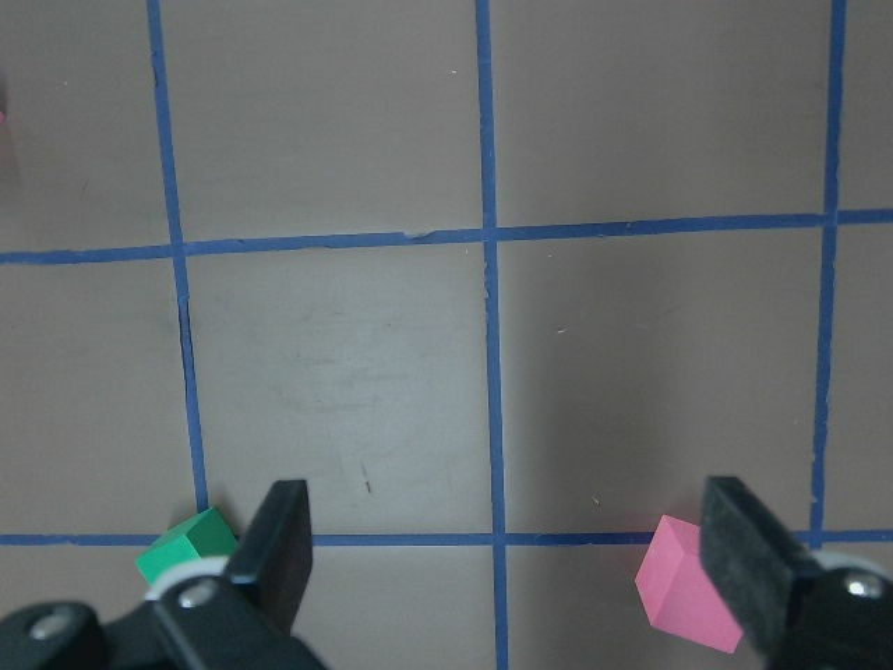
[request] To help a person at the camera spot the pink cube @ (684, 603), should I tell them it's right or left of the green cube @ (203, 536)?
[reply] right
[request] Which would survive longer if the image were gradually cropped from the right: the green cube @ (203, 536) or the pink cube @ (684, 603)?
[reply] the green cube
